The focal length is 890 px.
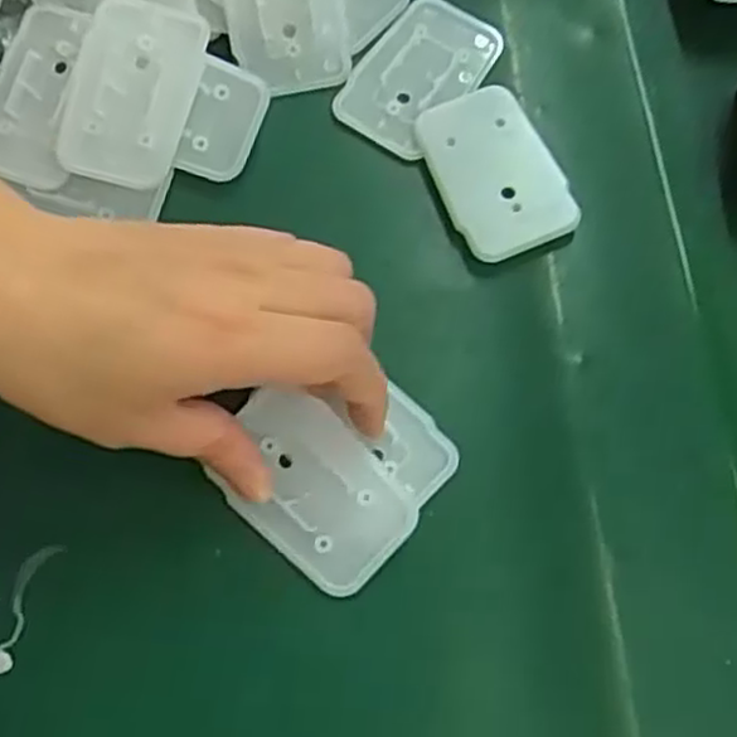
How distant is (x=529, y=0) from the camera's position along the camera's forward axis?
1.143ft

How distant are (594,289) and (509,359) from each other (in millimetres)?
43

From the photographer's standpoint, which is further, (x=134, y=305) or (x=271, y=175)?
(x=271, y=175)

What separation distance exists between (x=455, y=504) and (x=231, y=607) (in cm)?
8.1

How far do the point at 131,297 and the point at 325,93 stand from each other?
146mm

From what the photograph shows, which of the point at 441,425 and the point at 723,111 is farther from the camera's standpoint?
the point at 723,111

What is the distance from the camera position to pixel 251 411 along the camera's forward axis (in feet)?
0.972

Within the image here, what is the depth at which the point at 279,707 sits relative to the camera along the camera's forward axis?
28.8 cm

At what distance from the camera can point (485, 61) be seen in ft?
1.140

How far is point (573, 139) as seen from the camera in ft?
1.106

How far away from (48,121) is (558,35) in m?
0.196

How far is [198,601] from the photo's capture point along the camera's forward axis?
0.293 meters

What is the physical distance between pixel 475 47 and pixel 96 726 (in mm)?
278

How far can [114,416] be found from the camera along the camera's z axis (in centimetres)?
25.0

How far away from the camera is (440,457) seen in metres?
0.303

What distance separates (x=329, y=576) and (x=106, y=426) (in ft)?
0.290

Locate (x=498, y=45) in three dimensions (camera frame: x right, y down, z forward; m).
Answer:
(0.051, -0.126, 0.348)

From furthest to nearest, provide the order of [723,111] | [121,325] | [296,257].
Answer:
[723,111]
[296,257]
[121,325]

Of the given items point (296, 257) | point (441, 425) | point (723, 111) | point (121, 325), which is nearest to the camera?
point (121, 325)

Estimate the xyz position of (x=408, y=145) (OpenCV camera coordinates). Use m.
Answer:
(0.015, -0.085, 0.339)

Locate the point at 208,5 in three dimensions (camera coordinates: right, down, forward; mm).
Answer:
(-60, -137, 337)

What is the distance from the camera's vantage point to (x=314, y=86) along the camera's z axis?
34.9 centimetres
